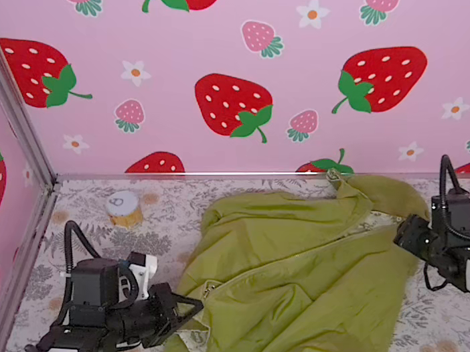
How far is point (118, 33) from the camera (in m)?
0.987
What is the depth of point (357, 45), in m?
1.002
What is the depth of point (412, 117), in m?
1.145
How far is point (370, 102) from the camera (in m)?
1.113
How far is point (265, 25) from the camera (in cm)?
97.8
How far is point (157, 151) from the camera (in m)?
1.223
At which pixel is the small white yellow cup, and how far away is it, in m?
(123, 209), 1.106 m
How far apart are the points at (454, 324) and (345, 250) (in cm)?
26.3
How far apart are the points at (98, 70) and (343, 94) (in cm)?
53.8
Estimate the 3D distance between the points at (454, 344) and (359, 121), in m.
0.533
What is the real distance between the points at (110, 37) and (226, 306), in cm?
59.2
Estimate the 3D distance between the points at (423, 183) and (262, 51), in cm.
53.0
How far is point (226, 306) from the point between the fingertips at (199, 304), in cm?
6.4
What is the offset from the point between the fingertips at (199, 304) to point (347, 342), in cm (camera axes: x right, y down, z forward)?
27.0, 9.0, 10.8
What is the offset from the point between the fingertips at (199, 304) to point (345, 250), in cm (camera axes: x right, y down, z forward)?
28.7, -8.0, 22.0
